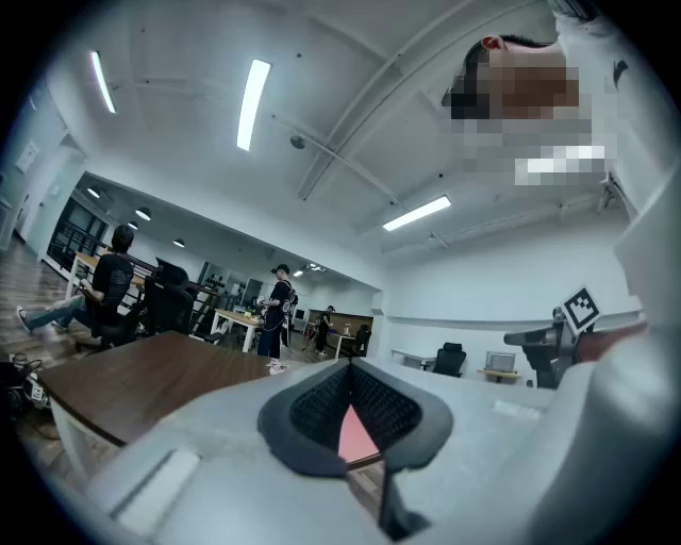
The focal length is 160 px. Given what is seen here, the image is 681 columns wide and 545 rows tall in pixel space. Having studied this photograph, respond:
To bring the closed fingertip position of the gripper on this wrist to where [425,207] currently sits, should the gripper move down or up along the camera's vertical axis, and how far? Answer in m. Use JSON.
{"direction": "up", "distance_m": 0.983}

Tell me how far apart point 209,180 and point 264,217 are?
1315mm

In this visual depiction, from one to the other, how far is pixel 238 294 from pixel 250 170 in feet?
11.128

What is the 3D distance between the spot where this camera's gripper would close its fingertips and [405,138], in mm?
2537

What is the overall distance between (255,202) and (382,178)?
2329 millimetres

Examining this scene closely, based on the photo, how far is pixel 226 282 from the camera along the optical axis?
4.325m

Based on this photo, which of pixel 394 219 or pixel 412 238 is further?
pixel 412 238

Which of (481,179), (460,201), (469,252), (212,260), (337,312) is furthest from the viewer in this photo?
(337,312)

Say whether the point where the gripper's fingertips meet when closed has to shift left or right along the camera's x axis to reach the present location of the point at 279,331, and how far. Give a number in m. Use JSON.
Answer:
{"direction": "left", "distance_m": 0.923}

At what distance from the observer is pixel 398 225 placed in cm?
251.0

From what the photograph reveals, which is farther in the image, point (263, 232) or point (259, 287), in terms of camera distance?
point (259, 287)

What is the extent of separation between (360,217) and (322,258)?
127.3cm

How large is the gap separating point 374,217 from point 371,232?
449 millimetres

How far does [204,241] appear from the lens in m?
3.901

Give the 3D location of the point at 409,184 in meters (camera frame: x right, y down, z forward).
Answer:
(1.091, -1.488, 2.345)

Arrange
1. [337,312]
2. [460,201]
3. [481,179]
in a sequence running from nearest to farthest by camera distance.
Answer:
[481,179]
[460,201]
[337,312]

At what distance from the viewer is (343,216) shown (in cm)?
365.1

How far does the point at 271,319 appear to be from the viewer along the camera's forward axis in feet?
6.810

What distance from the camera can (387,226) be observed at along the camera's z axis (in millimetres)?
2624

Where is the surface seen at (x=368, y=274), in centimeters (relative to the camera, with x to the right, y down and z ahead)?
(62.9, -0.6, 390.5)

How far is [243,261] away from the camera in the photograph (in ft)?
14.480

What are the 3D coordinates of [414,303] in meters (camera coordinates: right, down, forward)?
(1.557, 0.647, 3.306)

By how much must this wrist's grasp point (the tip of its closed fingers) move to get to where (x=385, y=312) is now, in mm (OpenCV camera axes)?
(1065, 908, 3800)

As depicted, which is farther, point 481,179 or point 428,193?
point 428,193

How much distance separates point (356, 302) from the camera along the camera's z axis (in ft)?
16.266

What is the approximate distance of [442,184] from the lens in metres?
2.059

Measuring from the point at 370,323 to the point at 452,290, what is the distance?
7.517 ft
